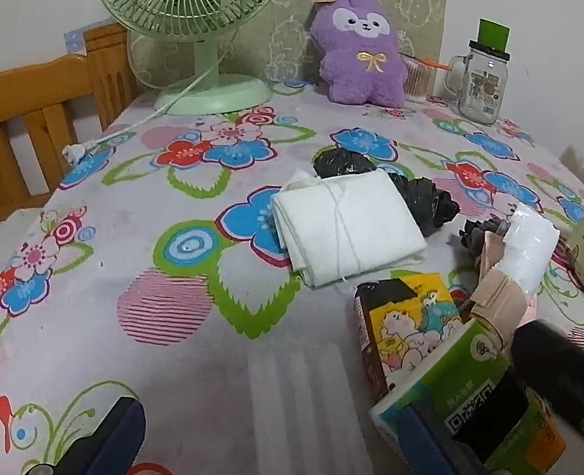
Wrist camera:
Operator: Depth of the point at [357, 212] from the viewer? (Unit: cm) Roughly is fine.
Robot: 22 cm
Operator: What is the true 3D distance from the point at [450, 413] to the point at [357, 212]? (Unit: cm) Roughly is fine.
Robot: 14 cm
Operator: How far does the camera sit from the point at [219, 160]? (Unit: cm) Roughly is fine.
Robot: 33 cm
Operator: So how far away from us is the point at [277, 41] in this picture? (Unit: cm) Roughly is fine.
Robot: 56 cm
